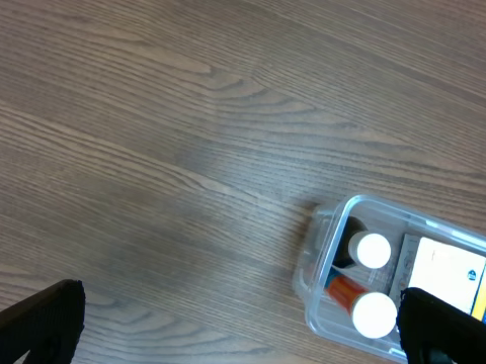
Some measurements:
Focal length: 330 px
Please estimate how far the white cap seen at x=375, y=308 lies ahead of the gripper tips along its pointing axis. 11.0 cm
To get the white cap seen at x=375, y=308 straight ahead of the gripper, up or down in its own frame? down
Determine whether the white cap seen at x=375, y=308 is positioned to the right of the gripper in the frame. yes
